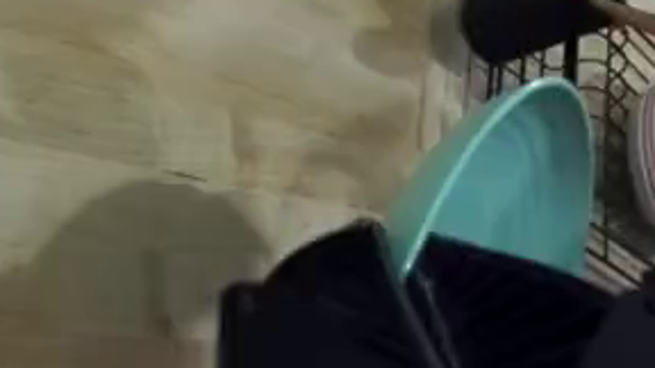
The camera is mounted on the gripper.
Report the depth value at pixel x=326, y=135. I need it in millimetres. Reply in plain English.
The camera is 550mm from pixel x=326, y=135.
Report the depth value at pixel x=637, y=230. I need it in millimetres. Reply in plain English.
The camera is 838mm from pixel x=637, y=230.
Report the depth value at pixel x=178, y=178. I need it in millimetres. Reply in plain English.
The camera is 454mm from pixel x=178, y=178.
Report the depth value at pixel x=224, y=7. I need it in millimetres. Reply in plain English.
The camera is 505mm from pixel x=224, y=7.
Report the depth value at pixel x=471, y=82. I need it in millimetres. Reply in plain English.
The camera is 689mm from pixel x=471, y=82.
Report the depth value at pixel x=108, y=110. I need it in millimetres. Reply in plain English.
The camera is 428mm from pixel x=108, y=110.
